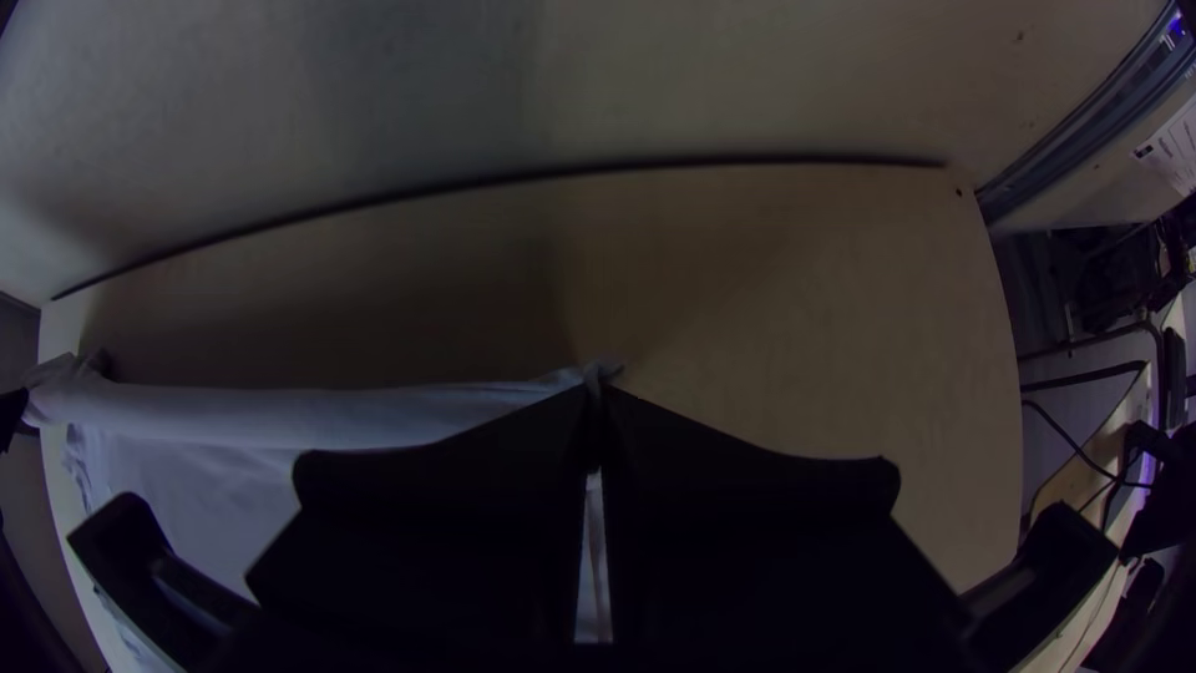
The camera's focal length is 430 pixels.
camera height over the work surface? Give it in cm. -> 19.5 centimetres.
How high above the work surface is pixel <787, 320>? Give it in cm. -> 0.0 centimetres.
